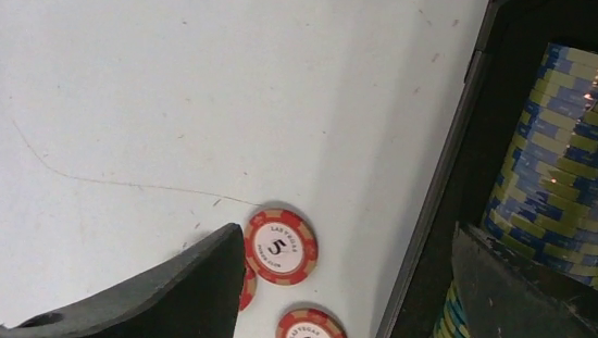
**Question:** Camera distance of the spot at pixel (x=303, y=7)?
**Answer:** around 0.197 m

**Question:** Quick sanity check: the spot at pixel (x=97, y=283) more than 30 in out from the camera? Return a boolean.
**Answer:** false

